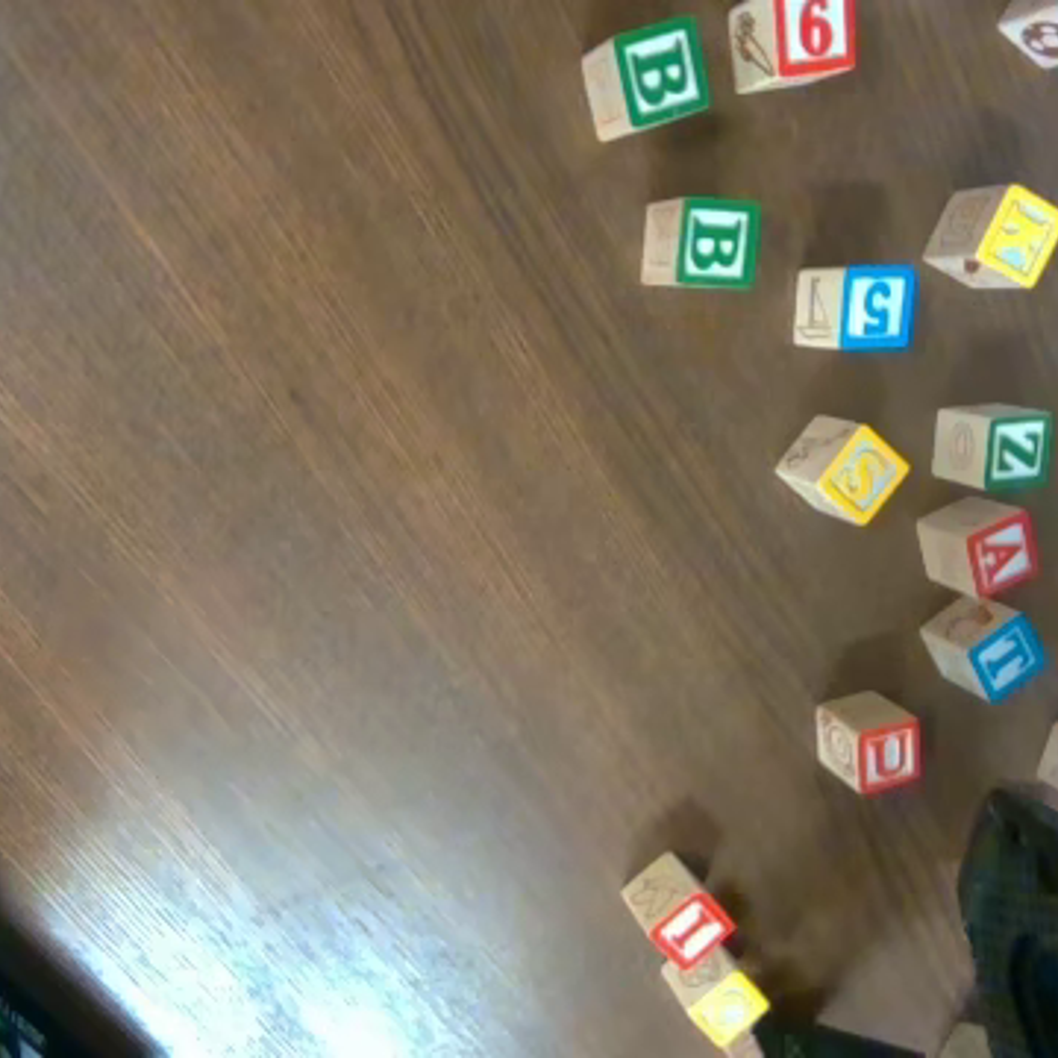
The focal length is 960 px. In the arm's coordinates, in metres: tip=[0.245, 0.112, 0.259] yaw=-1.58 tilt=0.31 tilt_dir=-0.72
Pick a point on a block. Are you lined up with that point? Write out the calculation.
Block: pixel (1003, 224)
Going straight down, the gripper lands at: (284, 460)
Gap right in the picture ≈ 0.270 m
Gap up in the picture ≈ 0.090 m
Picture right, in the arm's axes = (cos(yaw), sin(yaw)) = (cos(-1.58), sin(-1.58)) = (-0.009, -1.000)
Picture up, in the arm's axes = (-sin(yaw), cos(yaw)) = (1.000, -0.009)
Move = gap right × picture right + gap up × picture up = 0.270 × (-0.009, -1.000) + 0.090 × (1.000, -0.009) = (0.088, -0.271) m
Goal = tip + move = (0.245, 0.112) + (0.088, -0.271) = (0.333, -0.159) m
Distance to move = √(0.088² + (-0.271)²) = 0.285 m
Lined up (within 0.02 m)? 0.285 ≥ 0.02, so no
